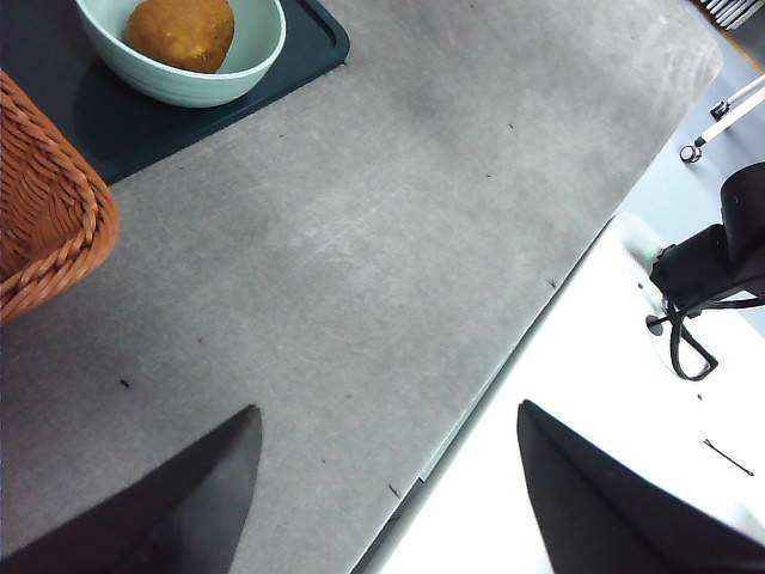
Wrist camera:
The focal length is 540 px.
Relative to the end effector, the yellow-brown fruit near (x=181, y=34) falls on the left.
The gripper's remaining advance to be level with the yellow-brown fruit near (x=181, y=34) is 252 mm.
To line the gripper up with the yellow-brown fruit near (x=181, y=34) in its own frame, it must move 99 mm up.
